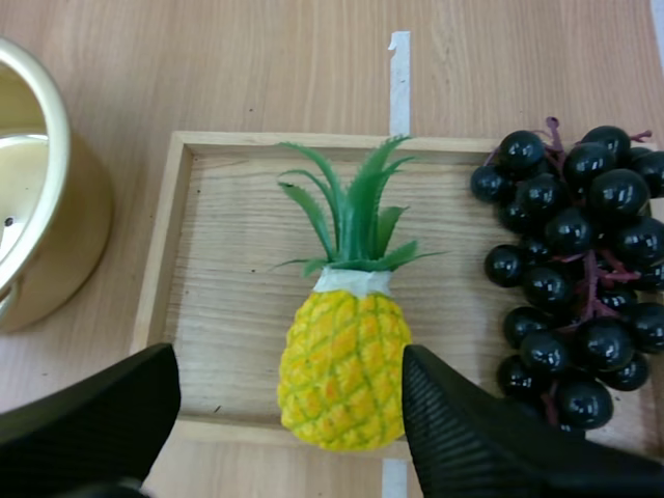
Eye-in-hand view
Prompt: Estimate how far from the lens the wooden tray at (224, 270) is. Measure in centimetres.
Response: About 21.9 cm

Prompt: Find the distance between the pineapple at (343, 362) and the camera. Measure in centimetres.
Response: About 14.7 cm

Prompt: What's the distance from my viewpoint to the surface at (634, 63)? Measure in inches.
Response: About 9.5 in

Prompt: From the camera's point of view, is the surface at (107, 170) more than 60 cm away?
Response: Nope

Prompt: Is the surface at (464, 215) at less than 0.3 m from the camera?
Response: Yep

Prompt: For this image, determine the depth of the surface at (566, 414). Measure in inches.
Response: About 6.2 in

